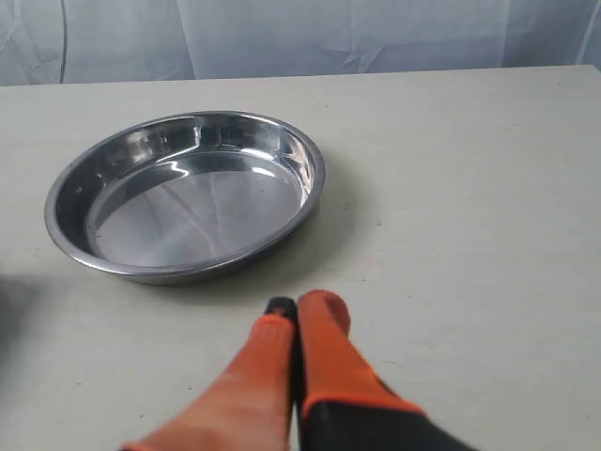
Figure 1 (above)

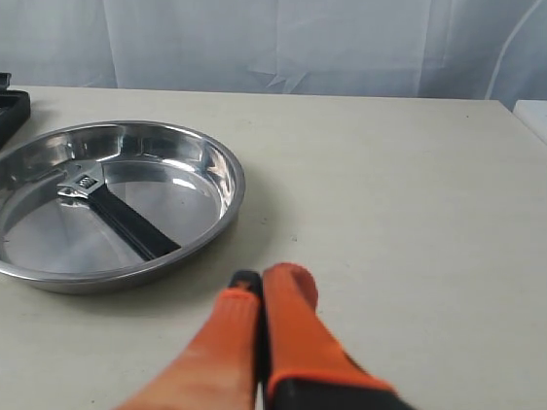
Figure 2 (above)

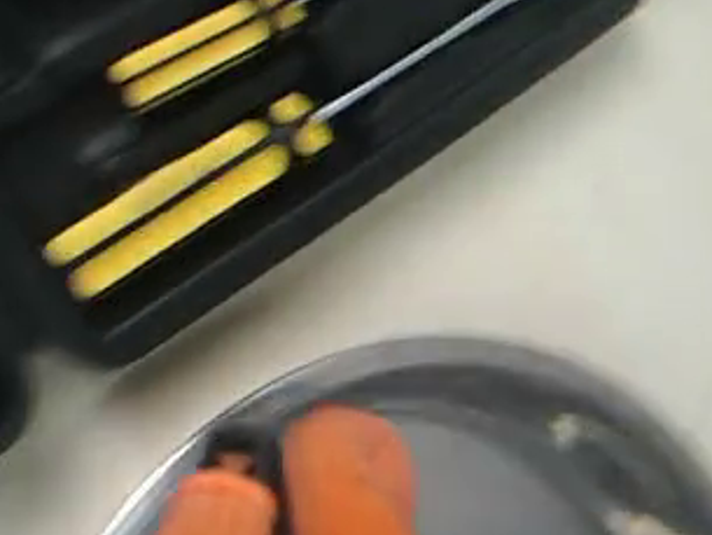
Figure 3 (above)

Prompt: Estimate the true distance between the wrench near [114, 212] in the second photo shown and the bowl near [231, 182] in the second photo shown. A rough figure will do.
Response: ~106 millimeters

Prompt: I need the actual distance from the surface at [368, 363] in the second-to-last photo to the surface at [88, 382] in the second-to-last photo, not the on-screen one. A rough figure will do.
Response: ~179 millimeters

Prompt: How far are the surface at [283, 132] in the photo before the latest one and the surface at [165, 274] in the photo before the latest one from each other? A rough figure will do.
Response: ~271 millimeters

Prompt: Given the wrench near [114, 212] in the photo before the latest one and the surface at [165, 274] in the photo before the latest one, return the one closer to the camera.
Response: the surface at [165, 274] in the photo before the latest one

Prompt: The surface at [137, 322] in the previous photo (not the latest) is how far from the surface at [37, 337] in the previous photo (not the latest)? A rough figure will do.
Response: ~65 millimeters

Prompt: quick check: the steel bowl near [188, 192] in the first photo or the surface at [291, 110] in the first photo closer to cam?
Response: the steel bowl near [188, 192] in the first photo

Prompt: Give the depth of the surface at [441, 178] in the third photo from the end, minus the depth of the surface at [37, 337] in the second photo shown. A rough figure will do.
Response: 113 millimeters

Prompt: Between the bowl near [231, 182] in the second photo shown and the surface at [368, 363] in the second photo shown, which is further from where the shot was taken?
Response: the bowl near [231, 182] in the second photo shown

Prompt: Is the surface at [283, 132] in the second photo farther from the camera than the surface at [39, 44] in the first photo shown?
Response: no

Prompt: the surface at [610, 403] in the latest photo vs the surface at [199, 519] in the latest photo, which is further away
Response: the surface at [610, 403] in the latest photo

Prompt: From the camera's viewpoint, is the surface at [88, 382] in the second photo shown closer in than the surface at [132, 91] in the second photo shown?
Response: yes

